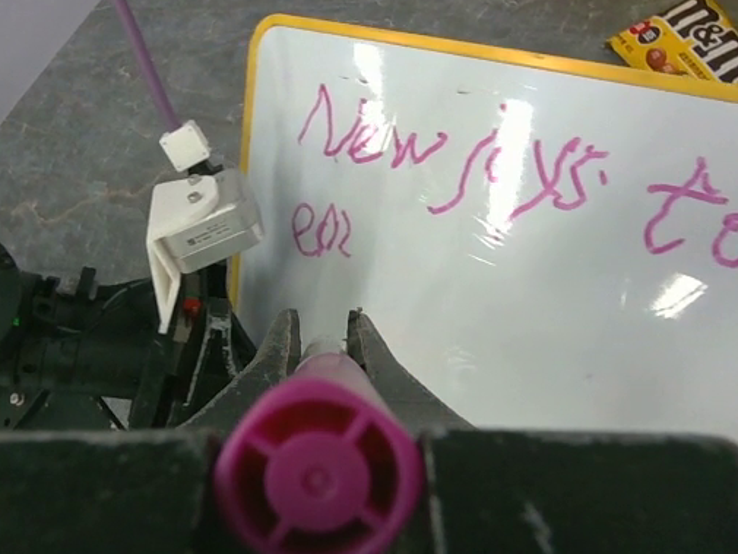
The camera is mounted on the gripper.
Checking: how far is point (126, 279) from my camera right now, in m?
0.467 m
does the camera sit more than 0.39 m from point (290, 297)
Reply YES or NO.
NO
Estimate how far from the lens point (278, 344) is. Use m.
0.115 m
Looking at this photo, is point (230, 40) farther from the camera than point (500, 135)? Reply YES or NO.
YES
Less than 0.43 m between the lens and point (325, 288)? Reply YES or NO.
YES
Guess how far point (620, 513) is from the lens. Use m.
0.034 m
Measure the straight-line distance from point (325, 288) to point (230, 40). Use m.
0.342 m
